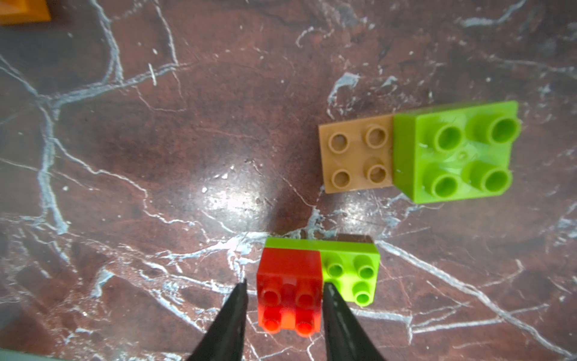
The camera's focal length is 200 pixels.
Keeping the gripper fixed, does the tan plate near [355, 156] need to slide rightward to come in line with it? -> No
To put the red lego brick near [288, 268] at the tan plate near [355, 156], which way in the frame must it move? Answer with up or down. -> Up
